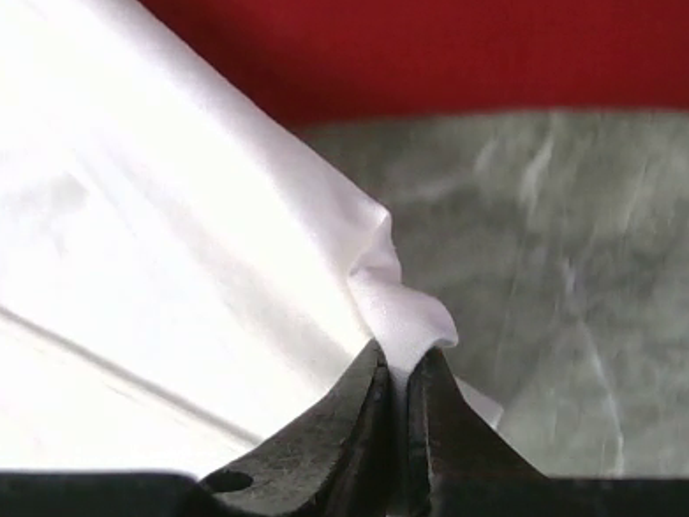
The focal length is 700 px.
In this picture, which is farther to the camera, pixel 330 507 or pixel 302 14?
pixel 302 14

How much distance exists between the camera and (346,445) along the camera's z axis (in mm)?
88

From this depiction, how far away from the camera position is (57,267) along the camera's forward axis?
0.840 feet

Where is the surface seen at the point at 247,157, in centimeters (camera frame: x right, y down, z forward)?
(-2.5, -2.6, 18.5)

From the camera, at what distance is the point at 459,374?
225 mm

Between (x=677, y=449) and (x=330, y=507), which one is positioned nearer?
(x=330, y=507)

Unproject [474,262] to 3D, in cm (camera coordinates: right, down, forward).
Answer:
(4.1, 0.1, 21.5)

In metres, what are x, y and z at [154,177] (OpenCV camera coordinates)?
(-0.058, -0.025, 0.223)

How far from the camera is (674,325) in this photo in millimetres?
201

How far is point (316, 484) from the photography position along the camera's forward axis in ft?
0.245

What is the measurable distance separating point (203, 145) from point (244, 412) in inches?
3.83

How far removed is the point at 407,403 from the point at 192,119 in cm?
11.6

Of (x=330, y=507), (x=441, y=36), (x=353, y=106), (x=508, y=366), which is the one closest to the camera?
(x=330, y=507)

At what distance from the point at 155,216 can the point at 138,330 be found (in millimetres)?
46

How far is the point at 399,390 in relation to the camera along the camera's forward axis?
0.120 m

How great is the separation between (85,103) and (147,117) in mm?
27

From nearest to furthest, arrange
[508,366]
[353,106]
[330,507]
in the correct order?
1. [330,507]
2. [353,106]
3. [508,366]

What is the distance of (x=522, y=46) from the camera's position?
0.550 feet

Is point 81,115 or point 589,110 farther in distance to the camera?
point 81,115

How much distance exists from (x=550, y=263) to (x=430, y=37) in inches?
3.10

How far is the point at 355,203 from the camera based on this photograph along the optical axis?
0.181 meters

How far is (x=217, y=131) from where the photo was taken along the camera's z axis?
0.620 feet

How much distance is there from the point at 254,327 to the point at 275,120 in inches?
2.63
